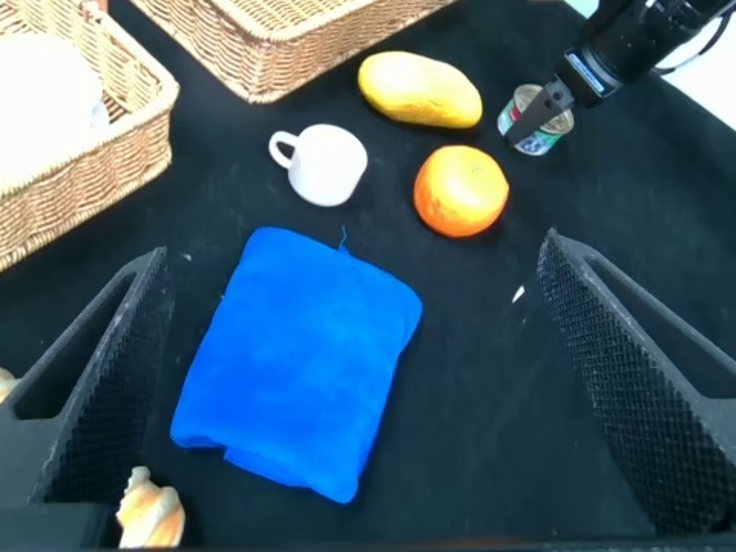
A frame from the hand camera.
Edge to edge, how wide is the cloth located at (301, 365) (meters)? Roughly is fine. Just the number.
0.11

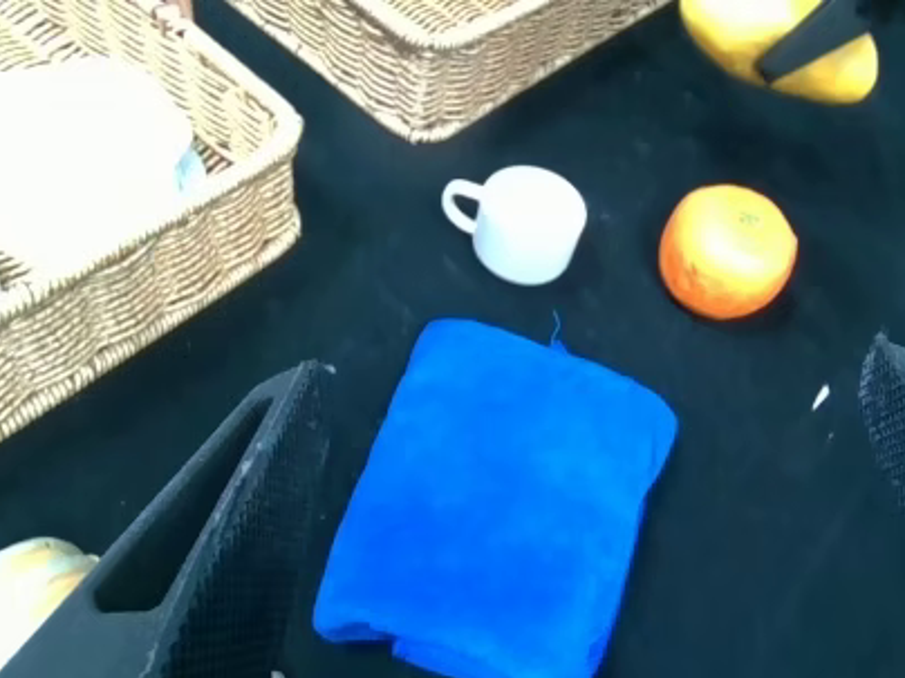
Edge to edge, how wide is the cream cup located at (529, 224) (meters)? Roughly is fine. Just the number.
0.06

